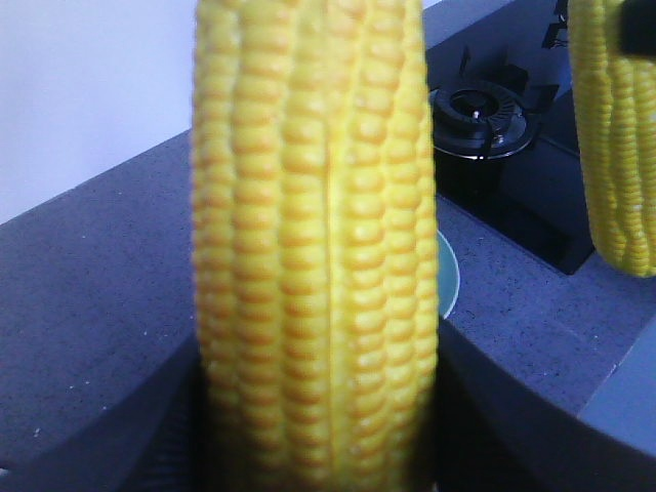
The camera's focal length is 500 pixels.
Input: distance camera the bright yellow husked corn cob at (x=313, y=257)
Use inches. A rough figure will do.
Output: 3 inches
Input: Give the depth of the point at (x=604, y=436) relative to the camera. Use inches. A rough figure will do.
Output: 3 inches
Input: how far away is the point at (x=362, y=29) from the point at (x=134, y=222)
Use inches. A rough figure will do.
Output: 21 inches
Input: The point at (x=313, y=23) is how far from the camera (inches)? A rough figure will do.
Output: 3 inches
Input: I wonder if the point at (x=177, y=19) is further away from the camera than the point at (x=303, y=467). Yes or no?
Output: Yes
